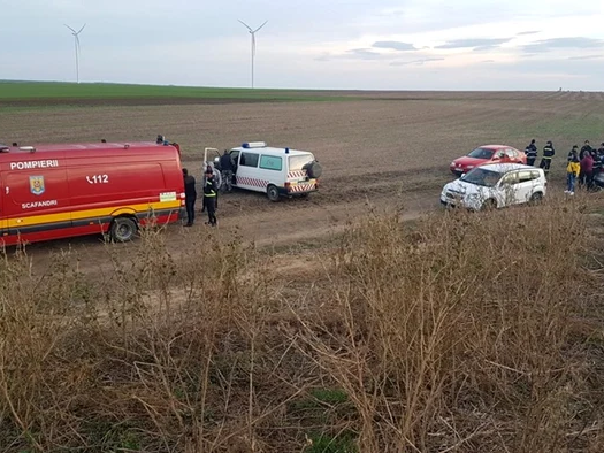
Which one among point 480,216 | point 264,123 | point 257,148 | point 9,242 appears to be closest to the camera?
point 480,216

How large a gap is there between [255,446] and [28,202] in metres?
9.58

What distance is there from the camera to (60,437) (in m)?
5.06

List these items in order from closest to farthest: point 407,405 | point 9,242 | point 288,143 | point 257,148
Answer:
point 407,405
point 9,242
point 257,148
point 288,143

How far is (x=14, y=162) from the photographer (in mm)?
12198

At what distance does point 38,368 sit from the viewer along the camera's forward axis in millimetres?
5101

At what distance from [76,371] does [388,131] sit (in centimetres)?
3909

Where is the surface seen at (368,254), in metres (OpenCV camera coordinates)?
(0.76, 0.32, 6.46)

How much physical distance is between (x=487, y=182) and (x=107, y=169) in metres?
10.9

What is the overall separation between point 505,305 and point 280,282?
390cm

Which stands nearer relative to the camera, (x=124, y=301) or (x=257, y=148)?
(x=124, y=301)

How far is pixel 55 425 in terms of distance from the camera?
5.11 metres

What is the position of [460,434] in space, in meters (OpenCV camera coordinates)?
(1.42, 1.86, 5.07)

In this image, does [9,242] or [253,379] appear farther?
[9,242]

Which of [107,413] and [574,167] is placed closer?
[107,413]

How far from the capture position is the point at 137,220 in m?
14.0

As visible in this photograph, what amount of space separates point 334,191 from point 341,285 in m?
13.2

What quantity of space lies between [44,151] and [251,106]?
55.2 metres

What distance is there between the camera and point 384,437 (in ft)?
14.8

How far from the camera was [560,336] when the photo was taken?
644cm

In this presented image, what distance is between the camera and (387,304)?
5135 millimetres

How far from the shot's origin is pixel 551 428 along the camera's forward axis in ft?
12.8

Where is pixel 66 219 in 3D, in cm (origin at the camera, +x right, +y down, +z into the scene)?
(-529, -17, 1289)
